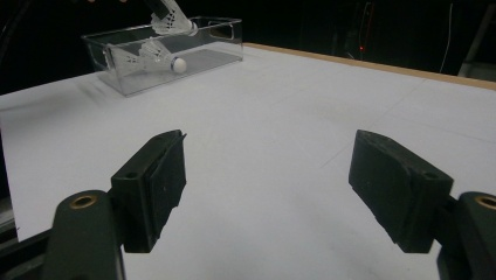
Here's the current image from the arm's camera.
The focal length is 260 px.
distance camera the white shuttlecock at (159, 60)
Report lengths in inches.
15.9 in

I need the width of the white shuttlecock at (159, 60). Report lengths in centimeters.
3.8 cm

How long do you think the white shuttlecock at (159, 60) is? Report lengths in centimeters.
6.1 cm

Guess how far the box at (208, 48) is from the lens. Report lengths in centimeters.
45.2 cm

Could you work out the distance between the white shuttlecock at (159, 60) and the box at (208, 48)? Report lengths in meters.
0.093 m

